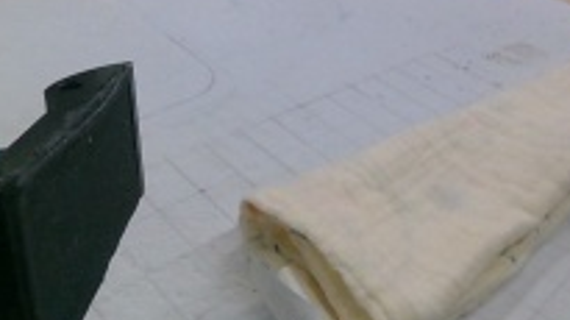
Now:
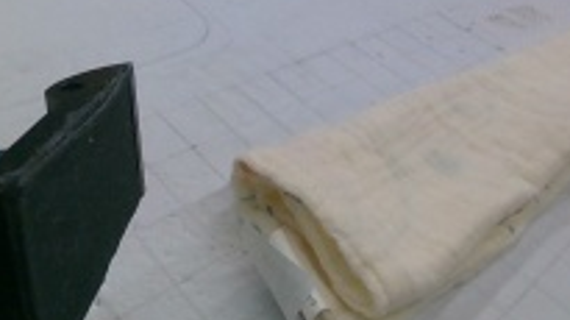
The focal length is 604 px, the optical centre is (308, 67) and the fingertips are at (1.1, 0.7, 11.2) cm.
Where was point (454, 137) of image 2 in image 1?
[454, 172]
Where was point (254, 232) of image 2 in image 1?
[262, 269]
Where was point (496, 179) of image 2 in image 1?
[496, 211]
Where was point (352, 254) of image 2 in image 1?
[357, 286]
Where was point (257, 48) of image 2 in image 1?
[261, 94]
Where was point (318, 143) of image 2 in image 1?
[321, 182]
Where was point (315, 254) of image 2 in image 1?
[321, 289]
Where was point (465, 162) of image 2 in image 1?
[465, 196]
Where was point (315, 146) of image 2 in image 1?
[318, 184]
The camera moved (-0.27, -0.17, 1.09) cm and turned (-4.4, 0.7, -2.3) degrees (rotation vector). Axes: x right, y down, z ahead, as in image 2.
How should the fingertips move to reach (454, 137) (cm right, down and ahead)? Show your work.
In image 1: (454, 172)
Lens distortion: small
Corrected for the turn = (454, 172) rotated by (4.4, -0.7, 2.3) degrees = (441, 130)
Parallax in x = 441 − 454 = -13 px
Pixels from centre = 441 − 308 = 133 px
Depth = (focal length × move right − pixels from centre × move ahead) / parallax = (604 × (-0.27) − 133 × 1.09) / (-13) = (-163.08 − 144.97) / (-13) = -308.05 / (-13) = 23.7 cm
Right of the camera = (x − centre x) × depth / focal length = (454 − 308) × 23.7 / 604 = 5.7 cm
Down from the camera = (y − centre y) × depth / focal length = (137 − 67) × 23.7 / 604 = 2.7 cm
From the fingertips = (right, down, depth) − fingertips = (5.7, 2.7, 23.7) − (1.1, 0.7, 11.2) = (4.6, 2.0, 12.5) cm
Would closing now pinch that exact spot? no
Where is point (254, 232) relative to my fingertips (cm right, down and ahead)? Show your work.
In image 1: (262, 269)
Lens distortion: small
Corrected for the turn = (262, 269) rotated by (4.4, -0.7, 2.3) degrees = (249, 217)
Parallax in y = 217 − 232 = -15 px
Pixels from centre = 217 − 67 = 150 px
Depth = (focal length × move down − pixels from centre × move ahead) / parallax = (604 × (-0.17) − 150 × 1.09) / (-15) = (-102.68 − 163.5) / (-15) = -266.18 / (-15) = 17.7 cm
Right of the camera = (x − centre x) × depth / focal length = (254 − 308) × 17.7 / 604 = -1.6 cm
Down from the camera = (y − centre y) × depth / focal length = (232 − 67) × 17.7 / 604 = 4.8 cm
From the fingertips = (right, down, depth) − fingertips = (-1.6, 4.8, 17.7) − (1.1, 0.7, 11.2) = (-2.7, 4.1, 6.5) cm
Would closing now pinch that exact spot? no
